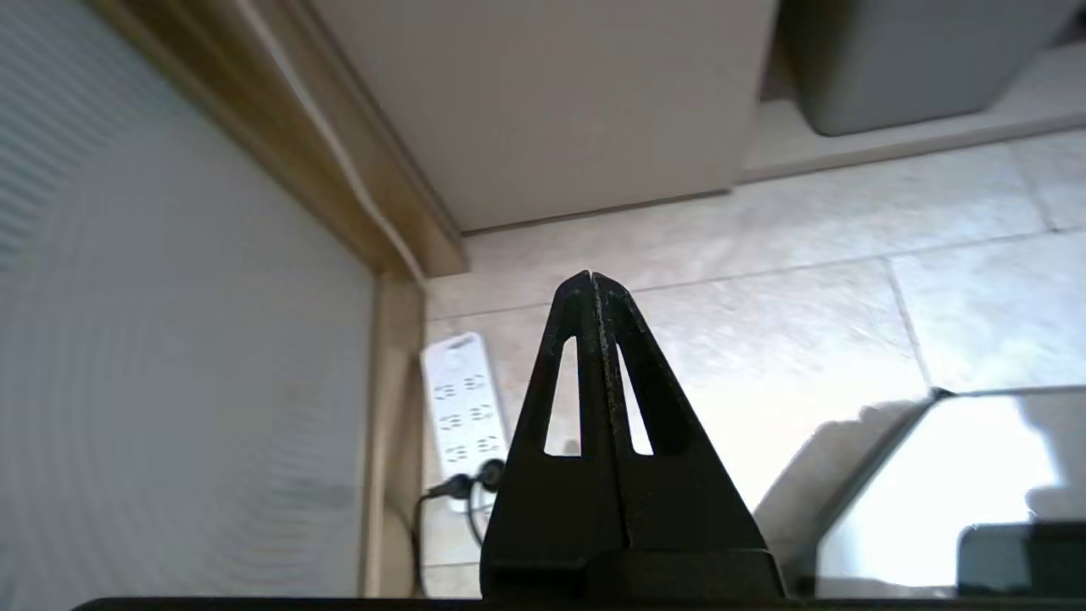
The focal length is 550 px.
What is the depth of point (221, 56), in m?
0.428
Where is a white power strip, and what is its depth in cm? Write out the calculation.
Location: (461, 395)
Endpoints: (449, 338), (476, 472)
Span in pixels = √((476 − 449)² + (472 − 338)²) = 137 px
Physical span ≈ 18.1 cm
Depth = focal length × physical span / span in pixels = 550 × 18.1 / 137 = 72.7 cm
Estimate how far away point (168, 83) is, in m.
0.398
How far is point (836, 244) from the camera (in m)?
0.735
